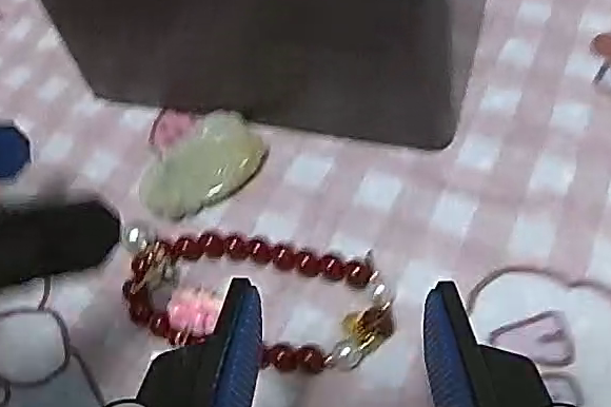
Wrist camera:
Q: Trimming one side off the image so that the pale green jade-looking pendant stays in, which side goes, the left or right?
A: Right
Q: Sorting the image centre and the pale green jade-looking pendant by x ascending, which comes first, the object or the centre?
A: The object
Q: Would the pink charm get closer to the centre if the camera's view shifted right?
A: No
